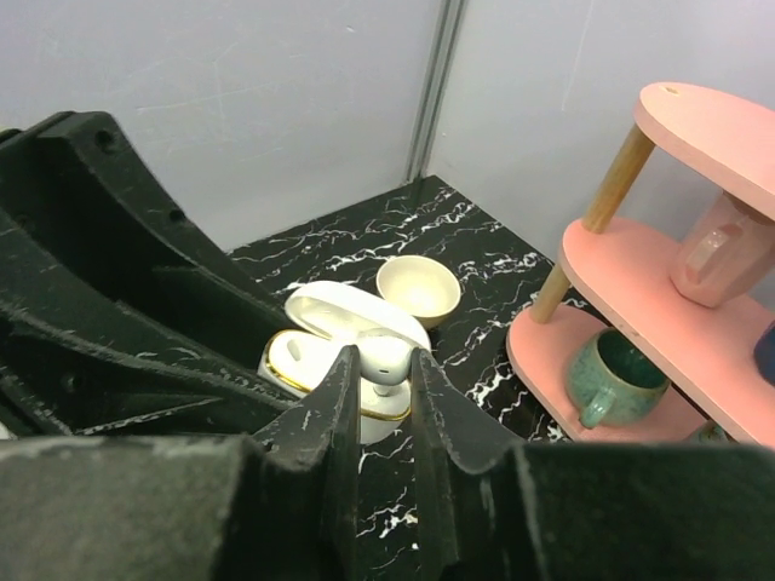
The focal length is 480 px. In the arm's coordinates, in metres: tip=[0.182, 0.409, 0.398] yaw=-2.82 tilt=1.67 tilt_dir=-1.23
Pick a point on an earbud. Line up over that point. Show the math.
Earbud: pixel (385, 354)
Spot straight below the gripper: (386, 357)
Offset right in the picture ≈ 0.000 m
Offset up in the picture ≈ -0.004 m
Picture right, in the arm's axes = (cos(yaw), sin(yaw)) = (cos(-2.82), sin(-2.82)) = (-0.949, -0.316)
Picture up, in the arm's axes = (-sin(yaw), cos(yaw)) = (0.316, -0.949)
Move = offset right × picture right + offset up × picture up = 0.000 × (-0.949, -0.316) + (-0.004) × (0.316, -0.949) = (-0.001, 0.004) m
Goal = tip + move = (0.182, 0.409) + (-0.001, 0.004) = (0.181, 0.413) m
Length of the move = √((-0.001)² + 0.004²) = 0.004 m
Lined up before the move (within 0.02 m)? 0.004 < 0.02, so yes
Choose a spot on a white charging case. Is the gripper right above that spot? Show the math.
White charging case: pixel (334, 311)
Spot straight below the gripper: (386, 357)
Offset right in the picture ≈ -0.017 m
Offset up in the picture ≈ 0.017 m
Picture right, in the arm's axes = (cos(yaw), sin(yaw)) = (cos(-2.82), sin(-2.82)) = (-0.949, -0.316)
Picture up, in the arm's axes = (-sin(yaw), cos(yaw)) = (0.316, -0.949)
Move = offset right × picture right + offset up × picture up = -0.017 × (-0.949, -0.316) + 0.017 × (0.316, -0.949) = (0.022, -0.011) m
Goal = tip + move = (0.182, 0.409) + (0.022, -0.011) = (0.204, 0.398) m
Length of the move = √(0.022² + (-0.011)²) = 0.025 m
Lined up (within 0.02 m)? 0.025 ≥ 0.02, so no
